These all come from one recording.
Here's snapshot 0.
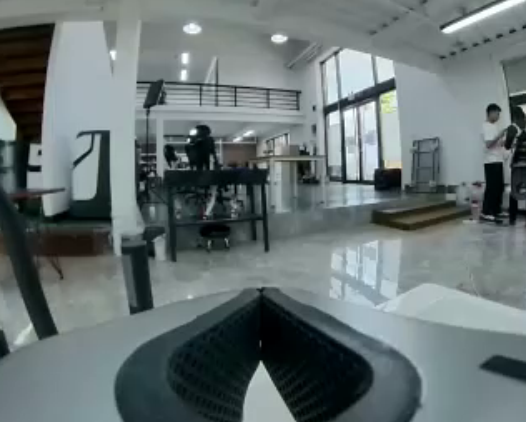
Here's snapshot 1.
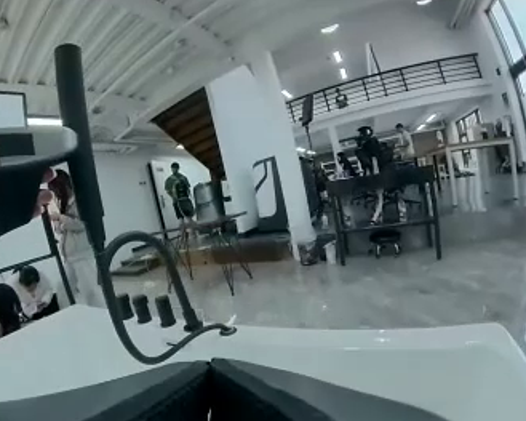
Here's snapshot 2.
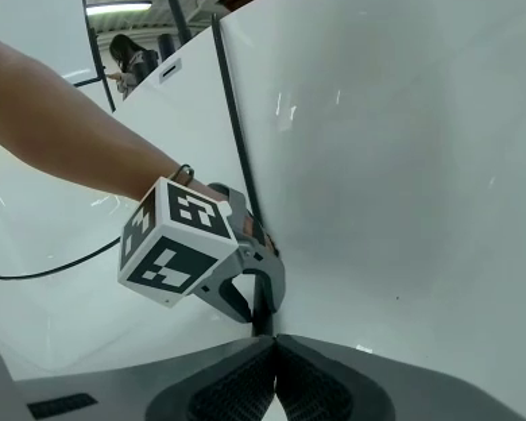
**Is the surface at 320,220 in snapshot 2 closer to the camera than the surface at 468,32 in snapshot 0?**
yep

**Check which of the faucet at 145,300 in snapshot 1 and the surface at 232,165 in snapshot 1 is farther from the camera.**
the surface at 232,165 in snapshot 1

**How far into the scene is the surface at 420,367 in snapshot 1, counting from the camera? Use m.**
0.37 metres

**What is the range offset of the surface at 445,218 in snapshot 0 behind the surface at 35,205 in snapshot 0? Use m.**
0.72 metres

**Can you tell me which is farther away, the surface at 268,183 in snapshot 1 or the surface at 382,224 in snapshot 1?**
the surface at 268,183 in snapshot 1

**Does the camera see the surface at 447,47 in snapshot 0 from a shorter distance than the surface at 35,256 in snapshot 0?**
nope

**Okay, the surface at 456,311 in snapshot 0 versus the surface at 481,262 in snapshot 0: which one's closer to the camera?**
the surface at 456,311 in snapshot 0

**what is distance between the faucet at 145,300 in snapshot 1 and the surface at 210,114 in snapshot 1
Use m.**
4.20 metres

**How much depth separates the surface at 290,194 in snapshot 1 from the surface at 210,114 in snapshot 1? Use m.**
1.30 metres

